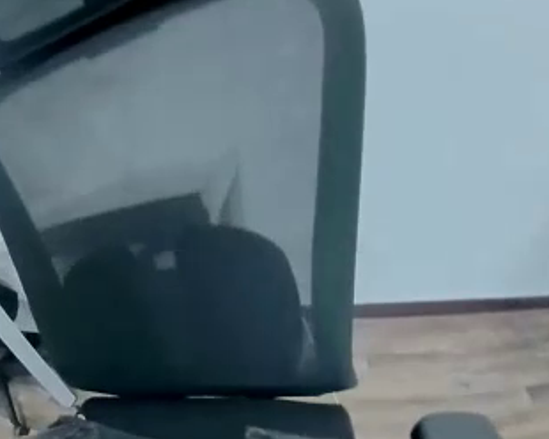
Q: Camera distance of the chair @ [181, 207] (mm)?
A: That's 293 mm.
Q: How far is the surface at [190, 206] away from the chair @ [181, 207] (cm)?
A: Looks like 1 cm.
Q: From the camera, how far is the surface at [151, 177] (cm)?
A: About 29 cm from the camera.
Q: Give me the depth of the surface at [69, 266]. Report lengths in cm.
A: It's about 28 cm away.
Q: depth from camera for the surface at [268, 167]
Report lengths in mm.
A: 301 mm or so.
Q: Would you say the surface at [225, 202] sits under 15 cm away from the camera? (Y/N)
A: N
